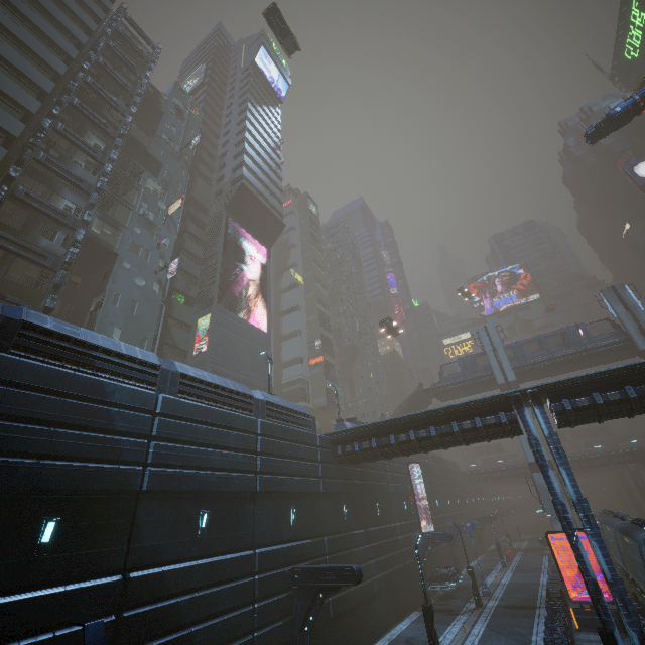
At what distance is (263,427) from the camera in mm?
17922

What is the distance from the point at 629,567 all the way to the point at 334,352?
52.5m

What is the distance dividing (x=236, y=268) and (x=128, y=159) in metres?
24.8

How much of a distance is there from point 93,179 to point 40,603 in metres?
31.2

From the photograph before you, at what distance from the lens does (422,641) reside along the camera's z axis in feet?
64.4

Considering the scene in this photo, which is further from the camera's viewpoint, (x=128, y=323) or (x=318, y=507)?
(x=128, y=323)

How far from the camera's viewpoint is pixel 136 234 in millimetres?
30625

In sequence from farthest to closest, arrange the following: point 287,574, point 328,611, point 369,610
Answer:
point 369,610
point 328,611
point 287,574

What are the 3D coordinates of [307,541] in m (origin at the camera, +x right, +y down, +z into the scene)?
(-0.81, 12.16, 17.89)

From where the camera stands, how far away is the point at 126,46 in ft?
128

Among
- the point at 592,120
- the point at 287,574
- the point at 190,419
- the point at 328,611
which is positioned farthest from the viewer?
the point at 592,120

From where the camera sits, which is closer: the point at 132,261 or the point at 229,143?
the point at 132,261

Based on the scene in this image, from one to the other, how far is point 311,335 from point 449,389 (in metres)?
30.6

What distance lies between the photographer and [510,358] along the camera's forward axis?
4612 cm

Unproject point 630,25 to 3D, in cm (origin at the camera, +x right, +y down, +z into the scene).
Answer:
(5758, -5551, 6031)

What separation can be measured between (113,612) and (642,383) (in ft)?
78.0

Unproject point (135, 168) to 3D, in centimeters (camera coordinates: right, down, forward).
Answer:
(-1942, -1596, 3350)

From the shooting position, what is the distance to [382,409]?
7669 centimetres

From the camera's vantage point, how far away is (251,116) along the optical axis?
5231 cm

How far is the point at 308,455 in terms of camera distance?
20.6 meters

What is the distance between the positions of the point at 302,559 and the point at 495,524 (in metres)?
69.8

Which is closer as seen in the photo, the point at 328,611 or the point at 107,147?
the point at 328,611

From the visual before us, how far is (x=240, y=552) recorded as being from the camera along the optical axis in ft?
46.7
